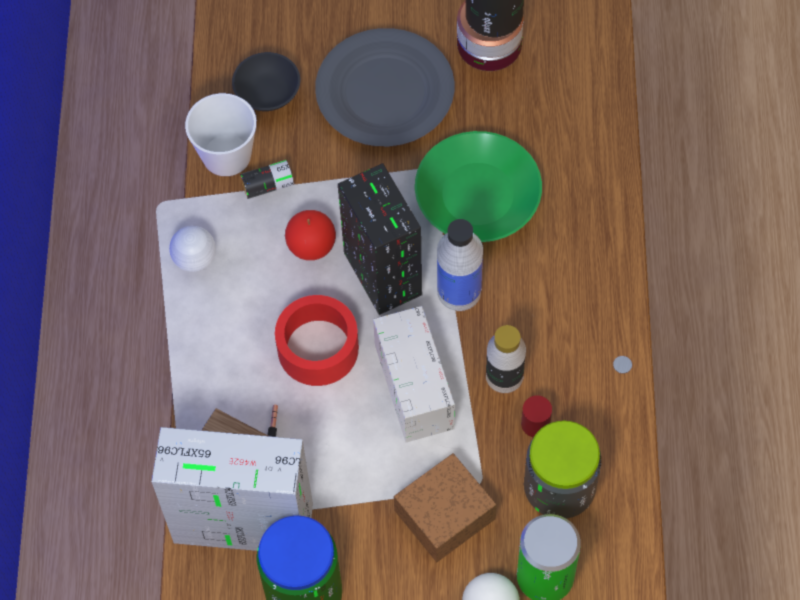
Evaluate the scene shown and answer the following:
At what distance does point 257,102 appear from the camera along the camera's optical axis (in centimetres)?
255.5

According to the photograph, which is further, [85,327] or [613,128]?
[85,327]

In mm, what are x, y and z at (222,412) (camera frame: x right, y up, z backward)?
(-206, -130, -2287)

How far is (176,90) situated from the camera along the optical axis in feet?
11.243

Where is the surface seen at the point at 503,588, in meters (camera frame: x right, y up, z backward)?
(0.115, -0.322, -2.200)

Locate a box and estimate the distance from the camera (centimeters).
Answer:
(381, 238), 226.7 centimeters

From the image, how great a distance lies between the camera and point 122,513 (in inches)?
121.37

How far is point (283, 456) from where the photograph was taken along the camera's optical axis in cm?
212.5

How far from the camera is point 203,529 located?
2.239 metres

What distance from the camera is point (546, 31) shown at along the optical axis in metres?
2.600

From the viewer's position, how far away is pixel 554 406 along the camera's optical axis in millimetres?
2362

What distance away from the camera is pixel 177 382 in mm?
2384

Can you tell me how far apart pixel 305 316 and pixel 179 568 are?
0.343m

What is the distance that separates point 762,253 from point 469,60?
2.945 feet

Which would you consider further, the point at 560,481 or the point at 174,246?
the point at 174,246

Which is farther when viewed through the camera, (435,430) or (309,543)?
(435,430)

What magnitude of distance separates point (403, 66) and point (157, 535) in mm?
914

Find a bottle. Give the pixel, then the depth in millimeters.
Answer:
(459, 266), 2318 millimeters

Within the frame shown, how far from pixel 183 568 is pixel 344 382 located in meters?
0.297
